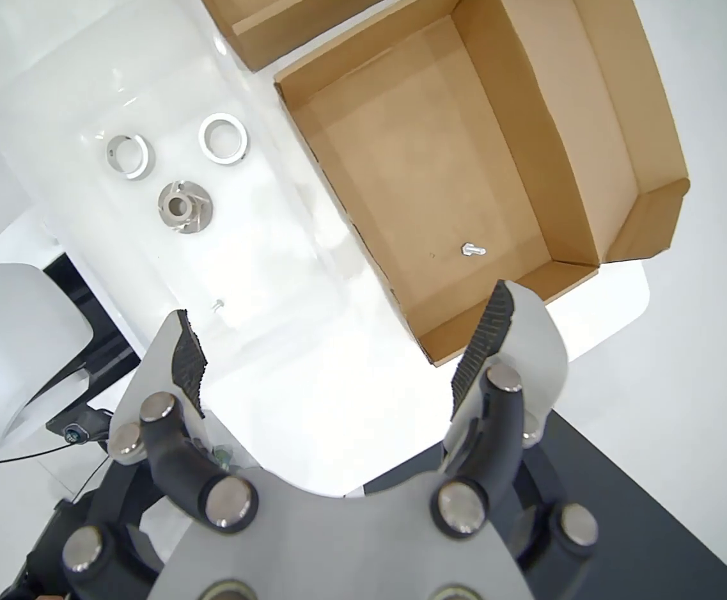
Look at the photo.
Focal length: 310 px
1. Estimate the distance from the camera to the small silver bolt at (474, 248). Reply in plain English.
Seen from the camera, the small silver bolt at (474, 248) lies at a depth of 364 mm.
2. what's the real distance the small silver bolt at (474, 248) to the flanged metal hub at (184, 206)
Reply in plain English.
A string stretched from the small silver bolt at (474, 248) to the flanged metal hub at (184, 206) would measure 326 mm.
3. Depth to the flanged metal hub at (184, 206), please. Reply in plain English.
In camera coordinates, the flanged metal hub at (184, 206) has a depth of 311 mm.
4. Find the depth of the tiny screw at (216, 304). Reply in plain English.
Seen from the camera, the tiny screw at (216, 304) lies at a depth of 358 mm.
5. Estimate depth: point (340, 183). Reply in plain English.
Relative to the camera, point (340, 183) sits at a depth of 335 mm.
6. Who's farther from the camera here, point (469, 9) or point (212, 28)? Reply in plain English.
Measured from the camera, the farther of point (469, 9) and point (212, 28) is point (469, 9).
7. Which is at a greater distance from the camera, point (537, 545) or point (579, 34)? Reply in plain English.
Measured from the camera, the farther of point (537, 545) and point (579, 34) is point (579, 34).
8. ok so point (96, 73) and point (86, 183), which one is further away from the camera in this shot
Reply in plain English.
Given point (96, 73) and point (86, 183), the farther one from the lens is point (86, 183).
